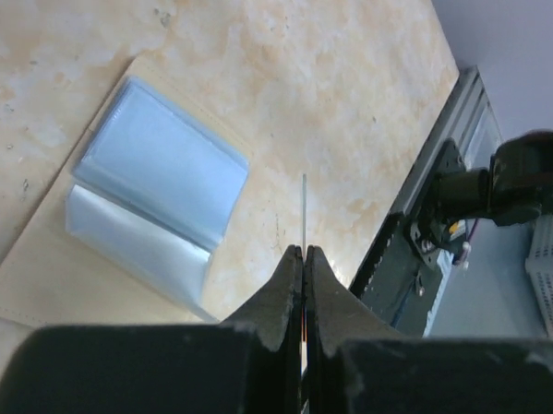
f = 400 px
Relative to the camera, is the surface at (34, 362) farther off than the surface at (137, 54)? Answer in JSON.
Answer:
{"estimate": false}
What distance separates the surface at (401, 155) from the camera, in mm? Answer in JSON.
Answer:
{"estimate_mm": 465}
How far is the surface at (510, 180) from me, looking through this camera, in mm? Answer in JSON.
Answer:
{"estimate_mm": 400}
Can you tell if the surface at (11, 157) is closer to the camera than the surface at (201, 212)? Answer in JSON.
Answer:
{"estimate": true}
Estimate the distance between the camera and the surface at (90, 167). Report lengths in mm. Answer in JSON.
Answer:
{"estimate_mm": 217}
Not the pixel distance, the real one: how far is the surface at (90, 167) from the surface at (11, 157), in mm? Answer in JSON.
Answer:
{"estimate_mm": 35}
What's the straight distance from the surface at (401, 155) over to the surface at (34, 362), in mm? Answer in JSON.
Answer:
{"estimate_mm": 470}
